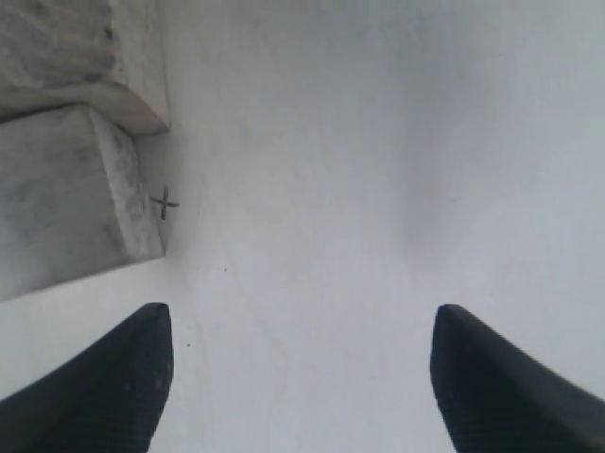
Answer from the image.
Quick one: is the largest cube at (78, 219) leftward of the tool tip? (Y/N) Y
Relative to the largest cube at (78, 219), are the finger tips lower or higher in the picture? lower
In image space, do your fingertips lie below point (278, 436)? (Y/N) N
